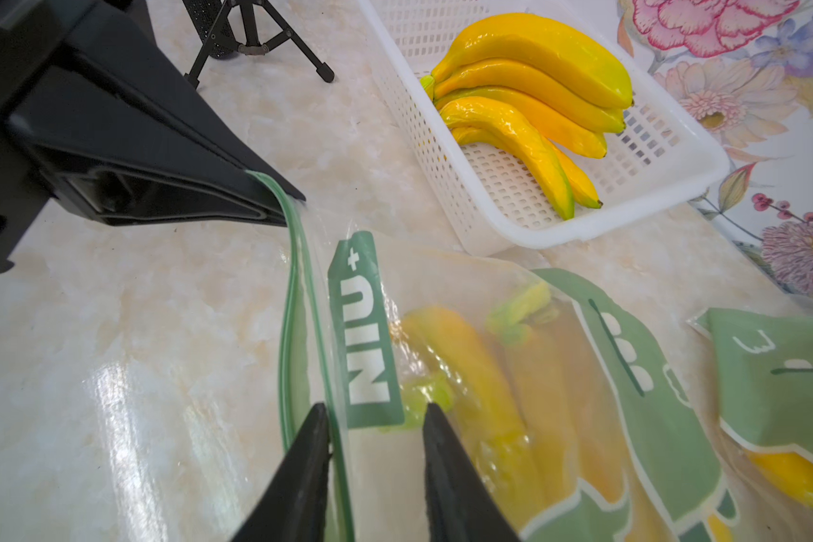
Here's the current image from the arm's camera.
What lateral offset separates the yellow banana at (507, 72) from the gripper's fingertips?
right by 13.1 cm
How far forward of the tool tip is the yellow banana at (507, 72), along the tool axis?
31.8 cm
